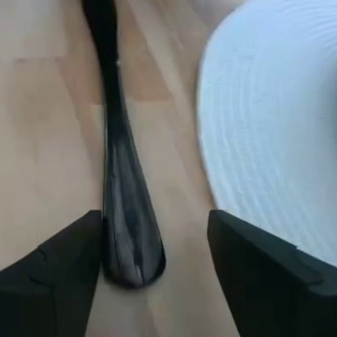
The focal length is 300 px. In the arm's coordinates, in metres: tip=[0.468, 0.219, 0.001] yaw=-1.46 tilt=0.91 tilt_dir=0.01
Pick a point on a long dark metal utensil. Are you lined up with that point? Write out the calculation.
Long dark metal utensil: pixel (124, 211)
Going straight down, the gripper lands at: (152, 227)
Error right in the image ≈ -0.011 m
Error up in the image ≈ 0.005 m
Image right, in the arm's axes = (cos(yaw), sin(yaw)) = (cos(-1.46), sin(-1.46)) = (0.111, -0.994)
Image up, in the arm's axes = (-sin(yaw), cos(yaw)) = (0.994, 0.111)
Move = error right × image right + error up × image up = -0.011 × (0.111, -0.994) + 0.005 × (0.994, 0.111) = (0.004, 0.011) m
Target = tip + move = (0.468, 0.219) + (0.004, 0.011) = (0.472, 0.230) m
Length of the move = √(0.004² + 0.011²) = 0.012 m
Lined up (within 0.02 m)? 0.012 < 0.02, so yes
